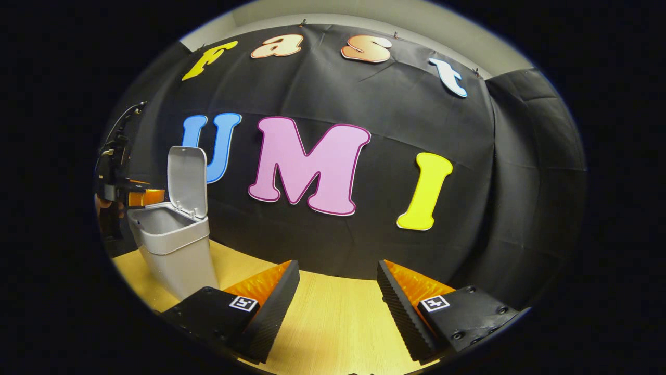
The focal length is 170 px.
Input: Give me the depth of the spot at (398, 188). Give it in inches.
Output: 20.6
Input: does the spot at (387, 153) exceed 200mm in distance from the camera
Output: yes
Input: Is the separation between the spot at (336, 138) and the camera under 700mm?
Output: yes
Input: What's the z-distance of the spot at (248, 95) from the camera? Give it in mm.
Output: 455
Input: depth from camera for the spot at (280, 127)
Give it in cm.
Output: 47.6
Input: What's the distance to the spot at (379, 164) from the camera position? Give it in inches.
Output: 19.8
